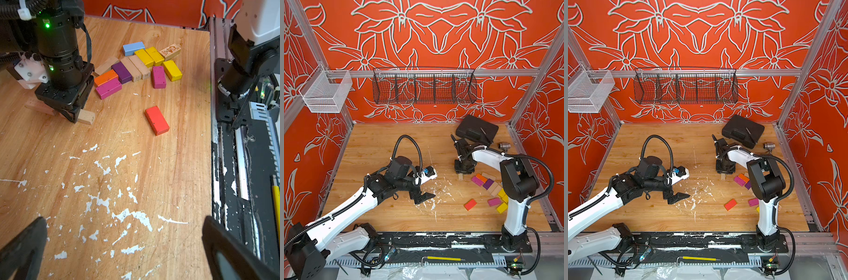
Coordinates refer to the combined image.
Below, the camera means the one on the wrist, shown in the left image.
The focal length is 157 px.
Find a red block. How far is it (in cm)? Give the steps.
Position in the image: (156, 120)
Edge pixels: (150, 107), (163, 133)
Apparent span = √((163 − 150)² + (133 − 107)²) = 29 px
Actual span ≈ 6.3 cm
Depth = focal length × actual span ÷ apparent span = 157 × 6.3 ÷ 29 = 34.1 cm
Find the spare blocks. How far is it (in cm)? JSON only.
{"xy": [140, 65], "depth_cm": 42.1}
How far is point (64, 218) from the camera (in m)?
0.270
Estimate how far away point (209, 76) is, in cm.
41.8
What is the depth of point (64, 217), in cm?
27.0
